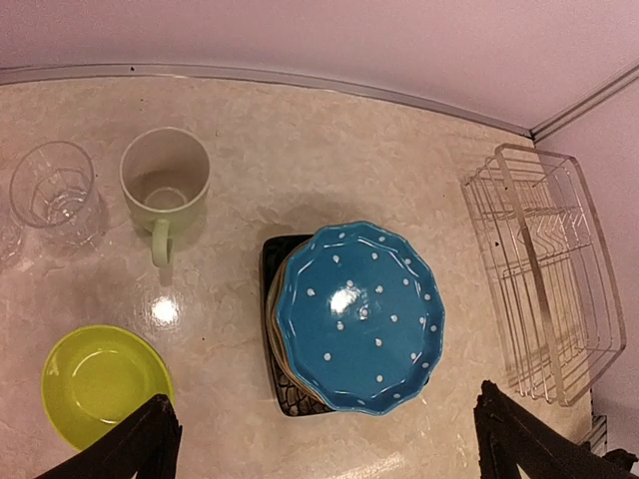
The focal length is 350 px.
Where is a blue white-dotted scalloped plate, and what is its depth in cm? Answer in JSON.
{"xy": [360, 308], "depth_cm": 35.5}
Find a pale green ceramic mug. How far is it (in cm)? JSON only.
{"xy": [165, 165], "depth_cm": 32.3}
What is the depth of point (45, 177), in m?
0.28
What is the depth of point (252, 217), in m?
0.40
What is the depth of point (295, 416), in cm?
32.2
